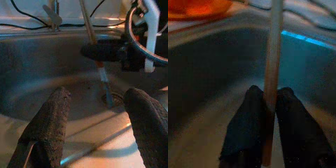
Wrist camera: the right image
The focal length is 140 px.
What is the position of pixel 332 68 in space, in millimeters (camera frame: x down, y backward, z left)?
(-31, -267, -158)

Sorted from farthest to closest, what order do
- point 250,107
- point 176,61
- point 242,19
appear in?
point 242,19 > point 176,61 > point 250,107

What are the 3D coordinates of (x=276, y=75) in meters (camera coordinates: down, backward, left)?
(-0.005, -0.082, -0.015)

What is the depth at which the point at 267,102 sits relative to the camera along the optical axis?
84mm

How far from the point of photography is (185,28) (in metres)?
0.243

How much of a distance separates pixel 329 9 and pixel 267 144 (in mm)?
322

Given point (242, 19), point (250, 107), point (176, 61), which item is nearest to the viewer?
point (250, 107)

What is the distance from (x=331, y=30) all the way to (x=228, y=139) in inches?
13.28

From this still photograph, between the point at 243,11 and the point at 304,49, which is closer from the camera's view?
the point at 304,49

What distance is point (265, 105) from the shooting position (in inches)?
3.32

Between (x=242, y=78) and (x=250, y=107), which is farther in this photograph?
(x=242, y=78)

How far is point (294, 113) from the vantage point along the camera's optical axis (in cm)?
6.8

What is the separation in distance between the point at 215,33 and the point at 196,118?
0.170m

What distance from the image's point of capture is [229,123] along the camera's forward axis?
0.226 feet

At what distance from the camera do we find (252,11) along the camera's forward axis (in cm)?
36.0

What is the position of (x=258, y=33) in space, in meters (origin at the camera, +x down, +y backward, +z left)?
(-0.109, -0.299, -0.014)

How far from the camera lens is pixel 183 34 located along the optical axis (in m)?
0.229

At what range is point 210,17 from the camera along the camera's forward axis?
0.933 feet

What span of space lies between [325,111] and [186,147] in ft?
0.984

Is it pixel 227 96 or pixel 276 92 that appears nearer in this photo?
pixel 276 92

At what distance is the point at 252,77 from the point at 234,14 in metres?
0.155

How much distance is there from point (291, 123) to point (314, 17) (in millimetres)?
324

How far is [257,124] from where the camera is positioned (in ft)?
0.204
